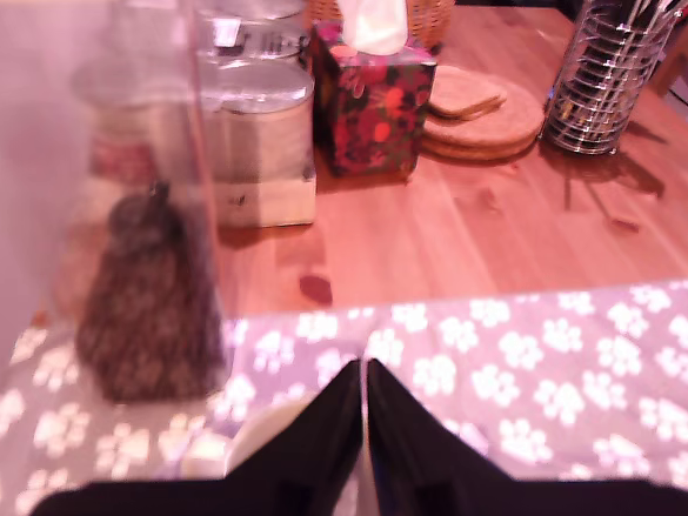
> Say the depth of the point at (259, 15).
Approximately 562 millimetres
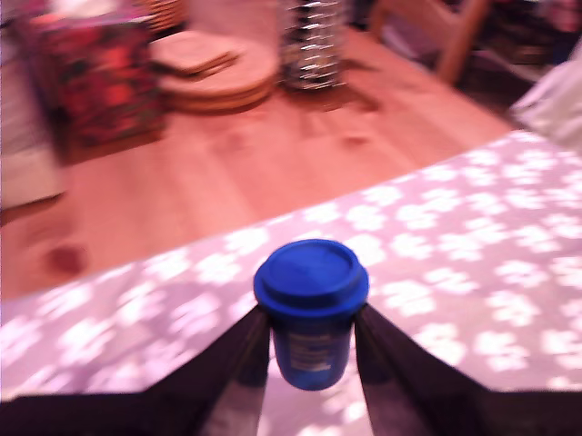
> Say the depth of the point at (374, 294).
Approximately 311 millimetres
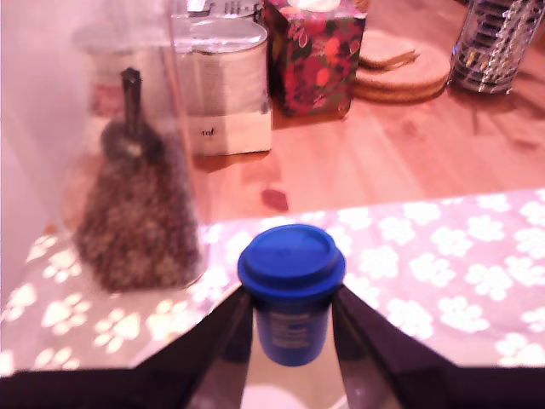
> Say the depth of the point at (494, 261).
Approximately 327 millimetres
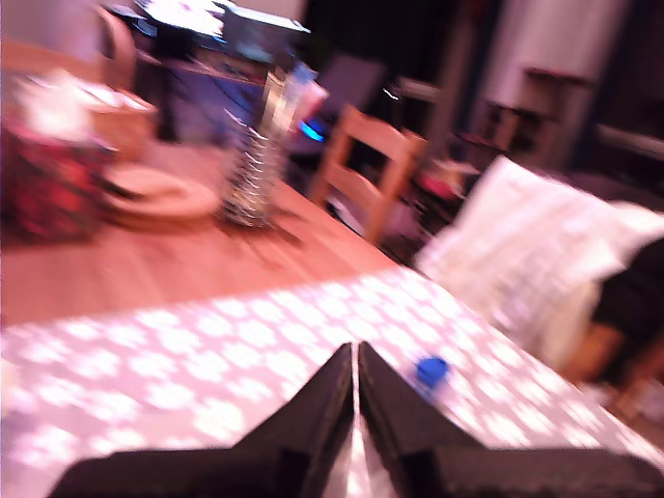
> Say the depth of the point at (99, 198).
Approximately 576 millimetres
